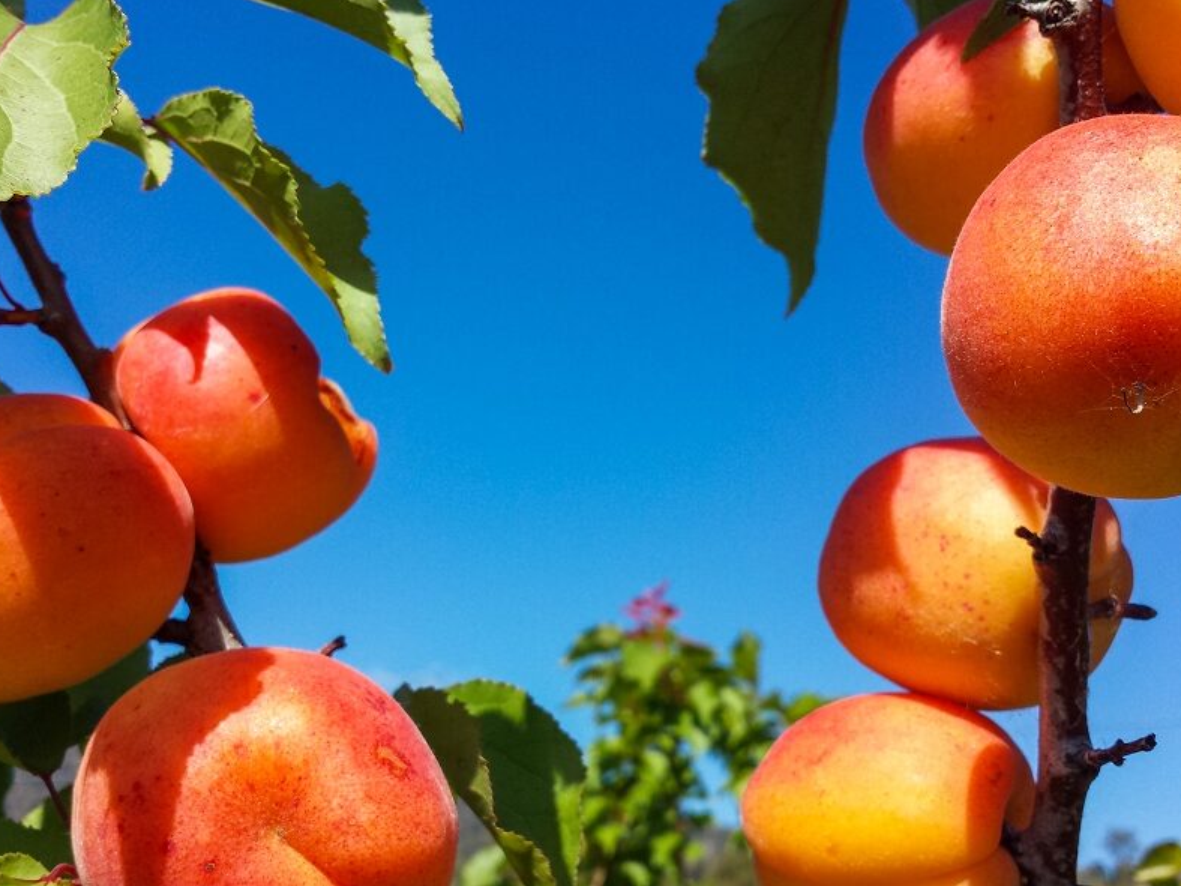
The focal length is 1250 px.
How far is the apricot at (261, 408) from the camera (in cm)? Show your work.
Edges: (179, 301), (316, 535)
Actual size ≈ 4.5 cm
Apparent size = √((316 - 179)² + (535 - 301)²) = 271 px
Depth = focal length · actual size / apparent size = 1250 · 4.5 / 271 = 20.8 cm
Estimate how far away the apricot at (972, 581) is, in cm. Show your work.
Edges: (817, 573), (1134, 573)
Actual size ≈ 5.0 cm
Apparent size = 1134 - 817 = 317 px
Depth = focal length · actual size / apparent size = 1250 · 5.0 / 317 = 19.7 cm
